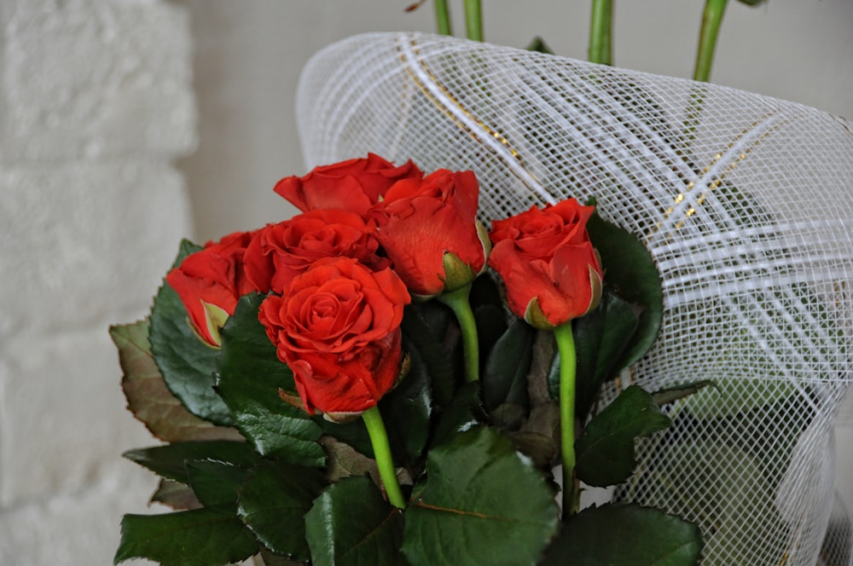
Q1. Does the open rose bloom at [339, 334] appear deeper in the image than the green leaf at [184, 355]?
(A) Yes (B) No
A1. (B) No

Q2. At what distance from the camera does the point at [256, 387] appear?
(A) 373 millimetres (B) 670 millimetres
A2. (A) 373 millimetres

Q3. Camera-wise, the point at [368, 116] or the green stem at [567, 414], which is closer?
(A) the green stem at [567, 414] (B) the point at [368, 116]
A3. (A) the green stem at [567, 414]

